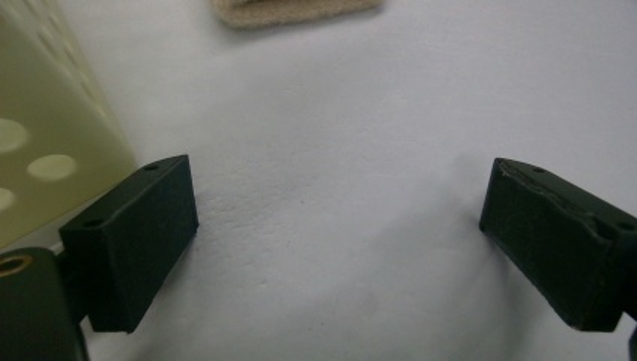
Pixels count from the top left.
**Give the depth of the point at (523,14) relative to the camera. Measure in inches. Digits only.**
5.6

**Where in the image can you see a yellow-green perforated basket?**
(45,151)

